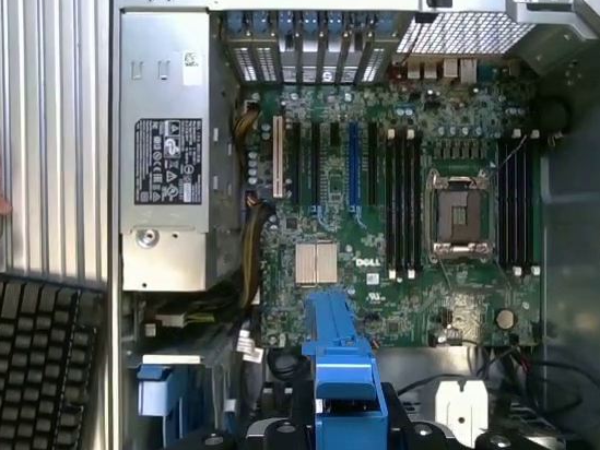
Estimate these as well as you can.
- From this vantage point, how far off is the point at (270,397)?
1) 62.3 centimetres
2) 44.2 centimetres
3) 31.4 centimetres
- 2) 44.2 centimetres
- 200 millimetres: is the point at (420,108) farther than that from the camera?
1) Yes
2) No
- 1) Yes
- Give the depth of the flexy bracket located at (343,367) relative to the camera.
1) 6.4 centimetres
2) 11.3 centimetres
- 2) 11.3 centimetres
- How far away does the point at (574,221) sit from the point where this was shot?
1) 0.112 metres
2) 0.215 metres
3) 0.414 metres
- 3) 0.414 metres
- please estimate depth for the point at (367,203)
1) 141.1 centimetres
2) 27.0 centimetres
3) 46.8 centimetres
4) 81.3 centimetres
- 3) 46.8 centimetres
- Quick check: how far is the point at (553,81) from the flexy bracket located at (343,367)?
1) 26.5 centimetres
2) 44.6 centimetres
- 2) 44.6 centimetres
